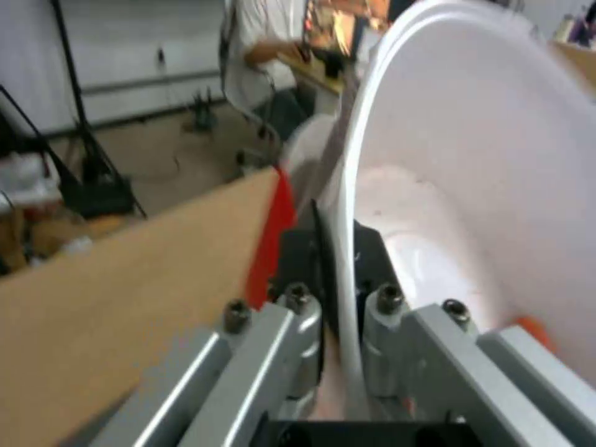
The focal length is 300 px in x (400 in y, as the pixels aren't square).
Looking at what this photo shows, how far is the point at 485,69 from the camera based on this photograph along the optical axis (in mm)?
182

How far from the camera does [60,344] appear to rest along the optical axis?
1.320ft

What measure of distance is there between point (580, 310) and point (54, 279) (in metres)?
0.63

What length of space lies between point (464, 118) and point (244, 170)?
219.8 centimetres

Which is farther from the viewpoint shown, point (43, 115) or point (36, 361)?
point (43, 115)

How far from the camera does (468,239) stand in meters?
0.21

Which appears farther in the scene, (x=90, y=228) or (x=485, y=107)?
(x=90, y=228)

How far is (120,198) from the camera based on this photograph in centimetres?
174.7

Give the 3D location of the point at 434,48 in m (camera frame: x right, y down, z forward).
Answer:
(0.080, -0.076, 0.171)

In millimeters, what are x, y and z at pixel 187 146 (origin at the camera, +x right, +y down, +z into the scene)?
(-925, -504, 2538)

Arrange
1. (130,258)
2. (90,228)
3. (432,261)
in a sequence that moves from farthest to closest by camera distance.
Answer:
(90,228) > (130,258) > (432,261)

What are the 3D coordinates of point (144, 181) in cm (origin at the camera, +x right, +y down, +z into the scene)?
(-107.6, -23.4, 212.5)

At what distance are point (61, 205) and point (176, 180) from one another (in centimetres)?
76.6

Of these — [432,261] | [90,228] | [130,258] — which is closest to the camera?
[432,261]

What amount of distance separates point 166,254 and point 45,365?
0.20m

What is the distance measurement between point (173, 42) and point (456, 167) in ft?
9.39

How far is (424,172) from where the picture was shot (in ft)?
0.71

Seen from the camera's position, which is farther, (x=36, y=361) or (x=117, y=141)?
(x=117, y=141)

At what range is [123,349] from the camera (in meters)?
0.41

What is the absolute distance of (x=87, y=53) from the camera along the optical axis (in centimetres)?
218.2

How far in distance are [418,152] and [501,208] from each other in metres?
0.07

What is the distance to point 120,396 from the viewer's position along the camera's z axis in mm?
372

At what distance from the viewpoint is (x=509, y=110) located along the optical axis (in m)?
0.19
